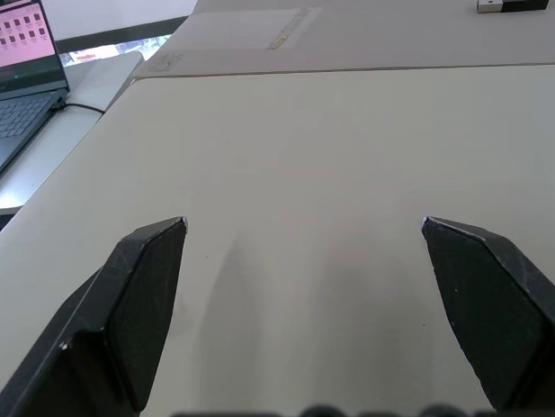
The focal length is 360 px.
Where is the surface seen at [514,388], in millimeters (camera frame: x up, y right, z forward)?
(-34, 44, 66)

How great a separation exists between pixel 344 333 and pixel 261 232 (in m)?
0.052

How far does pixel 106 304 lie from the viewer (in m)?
0.060

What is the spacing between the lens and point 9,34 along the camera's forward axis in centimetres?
55.9

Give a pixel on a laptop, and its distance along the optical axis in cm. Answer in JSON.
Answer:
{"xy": [21, 48], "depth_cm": 56.7}

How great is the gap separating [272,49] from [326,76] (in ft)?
0.212

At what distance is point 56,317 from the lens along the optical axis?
0.060 m

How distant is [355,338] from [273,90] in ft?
0.518

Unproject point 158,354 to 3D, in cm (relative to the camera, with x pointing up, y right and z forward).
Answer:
(-3.2, -2.6, 7.8)

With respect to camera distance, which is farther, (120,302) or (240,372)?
(240,372)

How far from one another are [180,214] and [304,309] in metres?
0.073

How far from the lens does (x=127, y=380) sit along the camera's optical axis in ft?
0.208

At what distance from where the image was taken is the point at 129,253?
0.071 metres

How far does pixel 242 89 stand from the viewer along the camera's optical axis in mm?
223

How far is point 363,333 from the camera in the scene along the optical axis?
0.335ft

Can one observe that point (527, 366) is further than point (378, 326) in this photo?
No

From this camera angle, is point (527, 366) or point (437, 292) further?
point (437, 292)

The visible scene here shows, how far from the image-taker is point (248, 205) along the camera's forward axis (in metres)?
0.152
